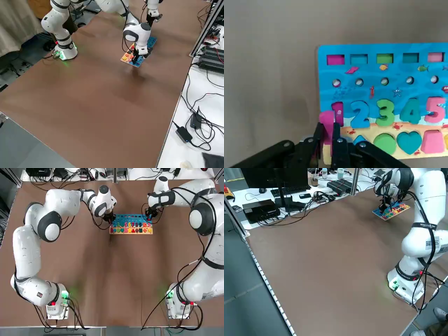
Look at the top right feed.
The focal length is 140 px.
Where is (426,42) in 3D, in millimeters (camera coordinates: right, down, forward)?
(141, -68, 212)

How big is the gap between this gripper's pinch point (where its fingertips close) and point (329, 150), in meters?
0.077

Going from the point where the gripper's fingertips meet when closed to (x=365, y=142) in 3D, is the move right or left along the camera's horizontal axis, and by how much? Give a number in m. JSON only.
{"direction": "right", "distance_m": 0.030}

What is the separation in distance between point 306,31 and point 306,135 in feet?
0.525

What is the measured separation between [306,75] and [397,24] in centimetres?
16.1

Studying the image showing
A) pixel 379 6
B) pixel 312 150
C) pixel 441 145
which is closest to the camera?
pixel 312 150

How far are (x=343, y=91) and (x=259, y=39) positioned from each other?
145 millimetres

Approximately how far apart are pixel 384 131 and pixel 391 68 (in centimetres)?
10.2

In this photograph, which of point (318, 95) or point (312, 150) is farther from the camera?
point (318, 95)

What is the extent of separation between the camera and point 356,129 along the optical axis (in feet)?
0.708

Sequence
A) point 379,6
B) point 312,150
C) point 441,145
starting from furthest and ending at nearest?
point 441,145 → point 379,6 → point 312,150

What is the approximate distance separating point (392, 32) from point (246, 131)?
0.891 ft

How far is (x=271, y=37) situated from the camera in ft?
0.643

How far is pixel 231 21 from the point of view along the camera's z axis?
18.9 centimetres

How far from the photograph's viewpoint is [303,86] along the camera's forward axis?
0.681 ft

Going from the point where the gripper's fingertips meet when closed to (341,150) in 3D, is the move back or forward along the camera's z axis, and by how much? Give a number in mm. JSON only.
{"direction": "back", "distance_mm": 62}

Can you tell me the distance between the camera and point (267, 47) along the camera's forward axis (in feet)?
0.647

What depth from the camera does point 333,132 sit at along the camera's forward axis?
12.5cm

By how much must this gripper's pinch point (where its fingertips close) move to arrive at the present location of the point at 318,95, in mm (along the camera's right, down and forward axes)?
(-19, -37, 54)

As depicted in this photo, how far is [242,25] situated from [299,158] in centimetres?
20.3

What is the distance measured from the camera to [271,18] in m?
0.193

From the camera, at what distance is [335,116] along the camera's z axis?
0.212 meters

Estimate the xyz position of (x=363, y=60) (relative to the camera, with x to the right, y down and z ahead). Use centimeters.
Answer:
(4.2, -3.9, 20.8)

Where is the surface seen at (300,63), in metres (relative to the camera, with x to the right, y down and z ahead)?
(-0.054, -0.034, 0.203)

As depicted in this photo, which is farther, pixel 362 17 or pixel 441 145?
pixel 441 145

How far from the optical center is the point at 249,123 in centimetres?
20.7
